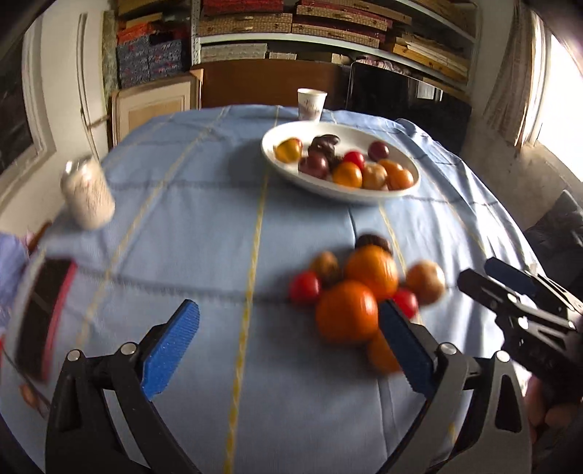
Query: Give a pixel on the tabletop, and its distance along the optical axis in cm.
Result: (204, 204), 26.2 centimeters
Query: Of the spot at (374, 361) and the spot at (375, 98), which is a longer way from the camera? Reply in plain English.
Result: The spot at (375, 98), I'd say.
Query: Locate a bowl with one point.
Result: (291, 175)
